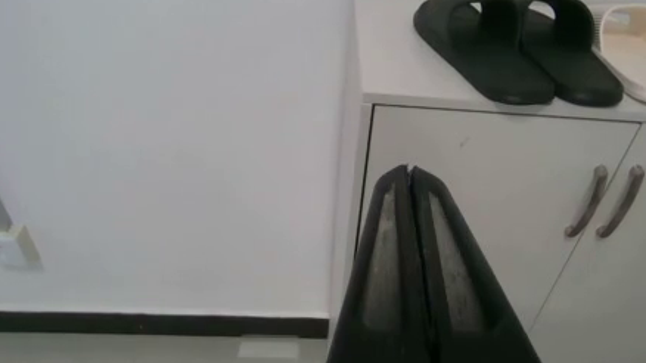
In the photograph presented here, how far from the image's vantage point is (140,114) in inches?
29.45

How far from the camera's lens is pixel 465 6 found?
550mm

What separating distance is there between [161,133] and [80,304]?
48.0 centimetres

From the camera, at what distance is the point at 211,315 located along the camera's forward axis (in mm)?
1032

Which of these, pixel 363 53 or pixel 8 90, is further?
pixel 8 90

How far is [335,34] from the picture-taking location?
2.203ft

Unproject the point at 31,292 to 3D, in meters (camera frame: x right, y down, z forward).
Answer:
(-0.580, 0.224, 0.991)

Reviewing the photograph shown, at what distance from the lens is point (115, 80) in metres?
0.717

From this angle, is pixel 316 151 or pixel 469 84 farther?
pixel 316 151

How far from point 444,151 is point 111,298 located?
830 millimetres

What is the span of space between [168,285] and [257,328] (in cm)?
21.0

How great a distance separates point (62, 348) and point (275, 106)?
721 mm

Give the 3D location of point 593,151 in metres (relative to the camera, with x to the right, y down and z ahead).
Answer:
(0.263, -0.030, 0.442)

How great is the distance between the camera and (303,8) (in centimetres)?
65.5

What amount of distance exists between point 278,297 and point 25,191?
48.9 centimetres

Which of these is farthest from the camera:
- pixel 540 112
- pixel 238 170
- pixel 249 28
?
pixel 238 170

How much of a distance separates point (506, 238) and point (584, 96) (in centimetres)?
17.7

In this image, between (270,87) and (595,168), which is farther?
(270,87)

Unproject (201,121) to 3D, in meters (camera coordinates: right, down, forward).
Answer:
(-0.186, -0.091, 0.756)

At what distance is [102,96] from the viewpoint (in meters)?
0.732

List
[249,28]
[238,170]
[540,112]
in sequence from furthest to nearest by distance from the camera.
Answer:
1. [238,170]
2. [249,28]
3. [540,112]

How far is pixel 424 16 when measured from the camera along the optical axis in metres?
0.511

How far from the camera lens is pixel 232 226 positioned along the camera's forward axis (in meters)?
0.883
